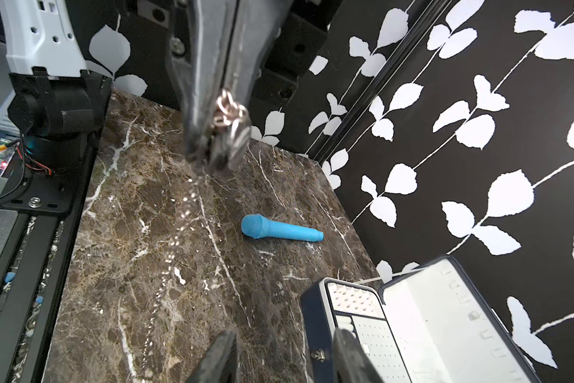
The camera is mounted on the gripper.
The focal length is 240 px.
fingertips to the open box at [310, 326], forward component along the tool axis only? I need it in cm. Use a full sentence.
Only counting the approach direction, the open box at [310, 326] is forward of the fingertip plane by 23.2 cm.
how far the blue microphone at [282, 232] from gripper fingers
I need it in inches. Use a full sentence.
The blue microphone at [282, 232] is located 17.1 in from the end effector's fingertips.
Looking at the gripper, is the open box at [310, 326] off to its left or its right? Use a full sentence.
From the hand's current position, the open box at [310, 326] is to the right.
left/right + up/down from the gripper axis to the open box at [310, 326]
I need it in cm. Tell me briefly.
You'd move 5.0 cm right and 29.4 cm down.
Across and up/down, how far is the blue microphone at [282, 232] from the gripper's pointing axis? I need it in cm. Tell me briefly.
The gripper should go 0.3 cm left and 20.4 cm down.
